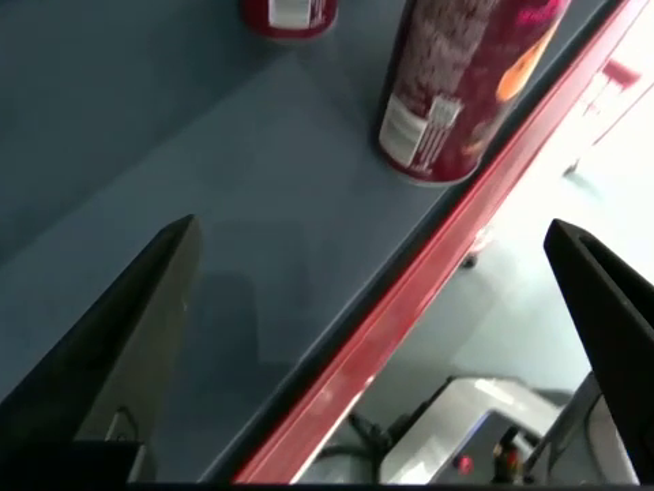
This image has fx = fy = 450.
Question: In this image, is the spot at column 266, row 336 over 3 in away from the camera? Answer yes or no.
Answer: yes

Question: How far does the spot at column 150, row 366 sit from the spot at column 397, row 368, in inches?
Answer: 42.2 in

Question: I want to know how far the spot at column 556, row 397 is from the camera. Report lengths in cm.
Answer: 98.0 cm

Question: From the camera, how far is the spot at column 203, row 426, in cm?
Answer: 18.0 cm

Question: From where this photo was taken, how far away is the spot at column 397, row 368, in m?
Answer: 1.103 m

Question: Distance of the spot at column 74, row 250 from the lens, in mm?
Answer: 211 mm

